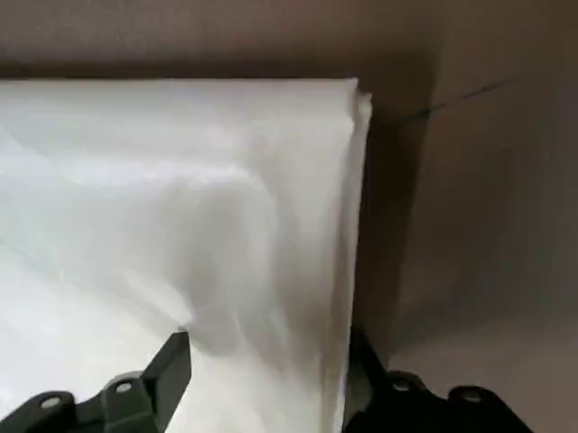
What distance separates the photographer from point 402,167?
100mm

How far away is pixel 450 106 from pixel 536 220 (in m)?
0.043

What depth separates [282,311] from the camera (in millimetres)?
128

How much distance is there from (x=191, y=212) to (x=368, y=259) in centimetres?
6.2

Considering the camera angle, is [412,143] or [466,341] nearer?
[412,143]

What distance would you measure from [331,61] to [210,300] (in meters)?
0.095

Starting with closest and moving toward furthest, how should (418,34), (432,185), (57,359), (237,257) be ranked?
(418,34), (432,185), (237,257), (57,359)

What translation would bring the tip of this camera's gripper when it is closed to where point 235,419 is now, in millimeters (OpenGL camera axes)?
(-17, -40, -7)

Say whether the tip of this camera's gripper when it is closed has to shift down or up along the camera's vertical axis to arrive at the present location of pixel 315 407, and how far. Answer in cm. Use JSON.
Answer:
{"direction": "down", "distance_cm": 2.5}

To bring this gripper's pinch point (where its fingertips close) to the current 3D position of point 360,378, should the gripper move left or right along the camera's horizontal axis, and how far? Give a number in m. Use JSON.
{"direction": "right", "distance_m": 0.032}

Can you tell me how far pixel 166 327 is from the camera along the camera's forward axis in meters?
0.147

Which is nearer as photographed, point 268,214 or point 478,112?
point 478,112

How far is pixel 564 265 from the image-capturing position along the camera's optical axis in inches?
4.17

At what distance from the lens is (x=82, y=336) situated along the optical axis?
0.159 meters

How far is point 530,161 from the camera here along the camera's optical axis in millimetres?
92

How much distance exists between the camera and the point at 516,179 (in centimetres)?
9.6

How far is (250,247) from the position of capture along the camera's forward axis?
120 millimetres

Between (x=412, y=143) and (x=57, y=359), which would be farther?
(x=57, y=359)

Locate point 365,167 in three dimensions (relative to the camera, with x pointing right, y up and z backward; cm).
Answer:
(2.2, 1.5, -10.2)

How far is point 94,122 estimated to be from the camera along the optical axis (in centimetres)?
10.5

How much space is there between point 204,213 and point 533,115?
97 mm

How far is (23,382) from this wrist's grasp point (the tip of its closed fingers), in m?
0.125

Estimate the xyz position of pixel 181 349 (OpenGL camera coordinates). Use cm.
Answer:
(-4.2, -5.1, -13.4)

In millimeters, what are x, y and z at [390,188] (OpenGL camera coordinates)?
(30, 9, -104)

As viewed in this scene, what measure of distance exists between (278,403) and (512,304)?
101 millimetres

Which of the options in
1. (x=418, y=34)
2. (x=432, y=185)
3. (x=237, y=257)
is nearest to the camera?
(x=418, y=34)

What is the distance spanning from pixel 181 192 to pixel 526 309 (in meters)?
0.122
